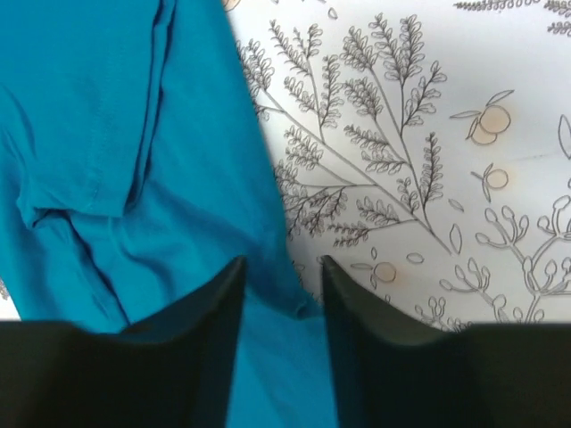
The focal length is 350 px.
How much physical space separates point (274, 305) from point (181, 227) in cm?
5.8

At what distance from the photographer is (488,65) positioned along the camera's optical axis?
0.115 metres

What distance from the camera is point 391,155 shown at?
0.439 ft

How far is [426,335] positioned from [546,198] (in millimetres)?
84

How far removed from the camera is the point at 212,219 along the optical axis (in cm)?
16.7

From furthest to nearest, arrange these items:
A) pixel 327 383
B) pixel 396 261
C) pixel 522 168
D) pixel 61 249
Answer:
pixel 61 249 > pixel 327 383 > pixel 396 261 > pixel 522 168

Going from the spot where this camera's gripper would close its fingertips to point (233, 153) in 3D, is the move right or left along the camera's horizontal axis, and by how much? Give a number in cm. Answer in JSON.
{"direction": "left", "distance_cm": 2.2}

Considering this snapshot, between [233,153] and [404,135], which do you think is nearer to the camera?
[404,135]

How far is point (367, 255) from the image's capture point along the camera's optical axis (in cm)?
14.8

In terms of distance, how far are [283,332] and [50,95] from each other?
171mm

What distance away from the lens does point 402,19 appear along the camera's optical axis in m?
0.120

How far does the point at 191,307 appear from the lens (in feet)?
0.297

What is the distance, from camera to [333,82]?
0.441 ft

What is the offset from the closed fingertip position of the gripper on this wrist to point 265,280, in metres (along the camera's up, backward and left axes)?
(-0.010, -0.015, 0.008)

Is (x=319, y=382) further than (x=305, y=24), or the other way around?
(x=319, y=382)

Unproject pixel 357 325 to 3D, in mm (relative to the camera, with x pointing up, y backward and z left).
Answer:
(-24, -78, -16)

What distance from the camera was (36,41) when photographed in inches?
6.82

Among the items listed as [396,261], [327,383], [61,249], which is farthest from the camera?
[61,249]

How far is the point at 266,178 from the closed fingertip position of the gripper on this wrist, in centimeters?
3.7

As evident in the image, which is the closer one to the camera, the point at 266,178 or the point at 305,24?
the point at 305,24

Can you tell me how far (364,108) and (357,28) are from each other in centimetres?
2.8

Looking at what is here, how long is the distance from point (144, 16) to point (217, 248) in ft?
0.350

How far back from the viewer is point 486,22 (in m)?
0.112

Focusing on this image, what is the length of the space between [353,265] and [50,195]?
168 millimetres

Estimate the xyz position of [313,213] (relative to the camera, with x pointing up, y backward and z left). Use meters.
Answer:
(0.002, -0.152, -0.012)

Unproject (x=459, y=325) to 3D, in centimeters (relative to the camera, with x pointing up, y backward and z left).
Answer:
(-4.4, -14.1, -7.0)

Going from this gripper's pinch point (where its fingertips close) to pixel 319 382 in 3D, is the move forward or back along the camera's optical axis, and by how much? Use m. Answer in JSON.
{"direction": "forward", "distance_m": 0.023}
